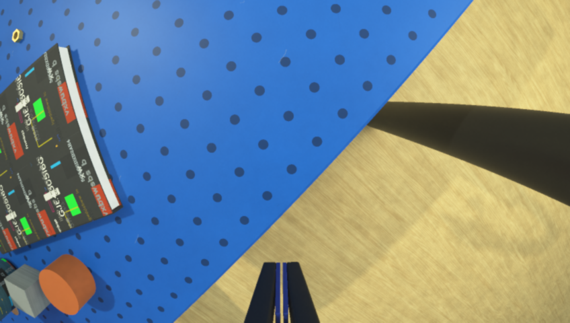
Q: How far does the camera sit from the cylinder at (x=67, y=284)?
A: About 16.3 cm.
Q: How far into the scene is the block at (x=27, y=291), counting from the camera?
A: It's roughly 16.6 cm from the lens.
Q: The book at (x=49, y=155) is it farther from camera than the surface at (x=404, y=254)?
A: No
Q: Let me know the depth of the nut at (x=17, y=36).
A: It's 14.7 cm away.
